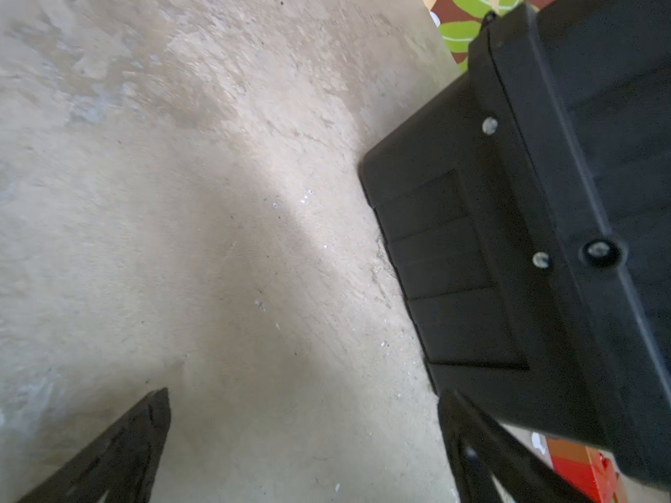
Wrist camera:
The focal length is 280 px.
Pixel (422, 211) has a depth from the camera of 182 millimeters.
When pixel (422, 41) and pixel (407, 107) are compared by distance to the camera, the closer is pixel (407, 107).
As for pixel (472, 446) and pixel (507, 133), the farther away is pixel (507, 133).
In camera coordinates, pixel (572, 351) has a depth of 142 millimeters.
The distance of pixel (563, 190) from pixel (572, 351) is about 71 millimeters.
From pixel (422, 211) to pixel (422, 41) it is 290 millimeters.
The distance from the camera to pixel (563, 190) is 124 millimeters.
